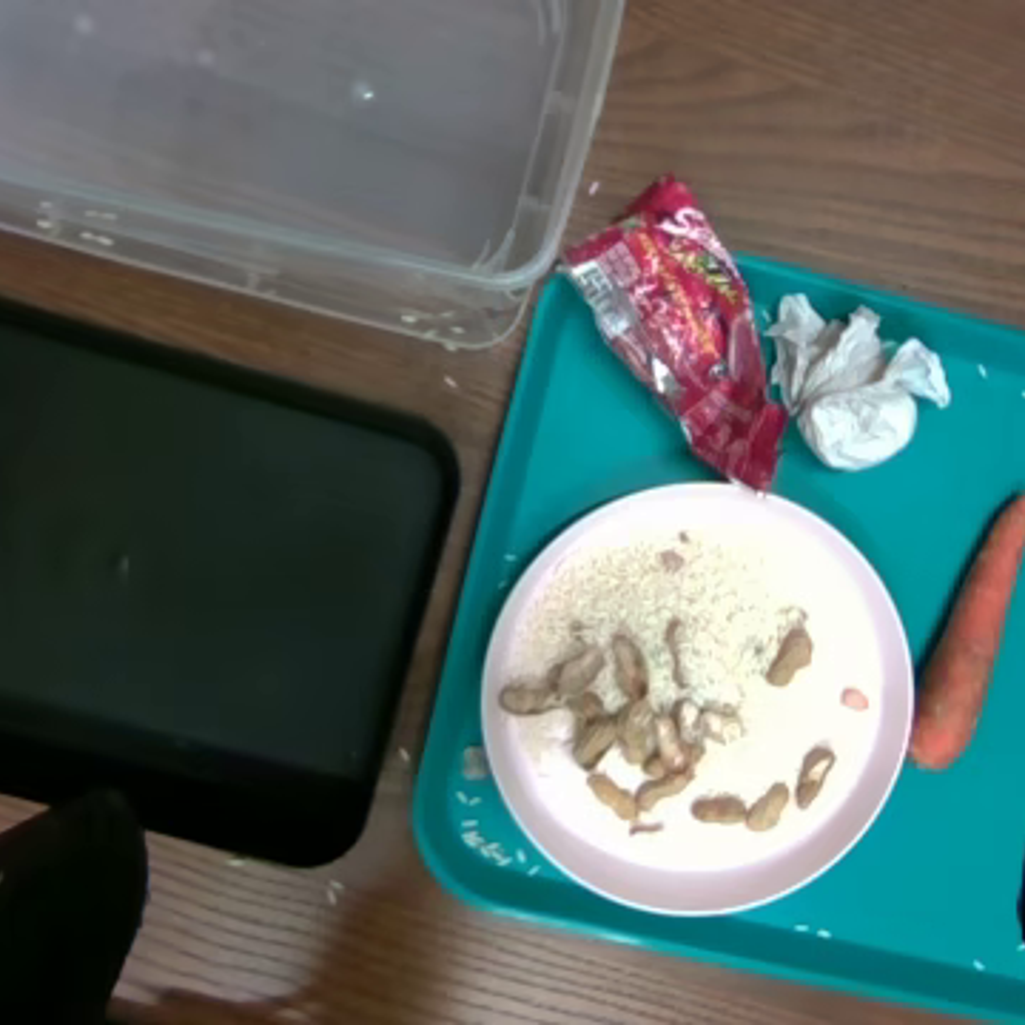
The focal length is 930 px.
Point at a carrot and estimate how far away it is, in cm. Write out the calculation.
Position in the image: (955, 687)
Opposite edges: (931, 766), (1005, 506)
Size in the image = sqrt((1005 - 931)^2 + (766 - 506)^2) = 270 px
Actual size ≈ 12.0 cm
Distance = focal length * actual size / size in the image = 930 * 12.0 / 270 = 41.3 cm
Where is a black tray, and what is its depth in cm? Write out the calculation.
Position in the image: (61, 525)
Opposite edges: (3, 791), (132, 339)
Size in the image = sqrt((132 - 3)^2 + (791 - 339)^2) = 470 px
Actual size ≈ 20.0 cm
Distance = focal length * actual size / size in the image = 930 * 20.0 / 470 = 39.6 cm
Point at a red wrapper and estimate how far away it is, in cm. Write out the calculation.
Position in the image: (656, 280)
Opposite edges: (620, 221), (776, 470)
Size in the image = sqrt((776 - 620)^2 + (470 - 221)^2) = 294 px
Actual size ≈ 12.1 cm
Distance = focal length * actual size / size in the image = 930 * 12.1 / 294 = 38.3 cm
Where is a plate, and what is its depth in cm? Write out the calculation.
Position in the image: (579, 838)
Opposite edges: (482, 700), (912, 700)
Size in the image = 912 - 482 = 430 px
Actual size ≈ 18.6 cm
Distance = focal length * actual size / size in the image = 930 * 18.6 / 430 = 40.2 cm
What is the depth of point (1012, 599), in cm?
42.5
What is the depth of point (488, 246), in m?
0.405
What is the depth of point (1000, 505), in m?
0.423
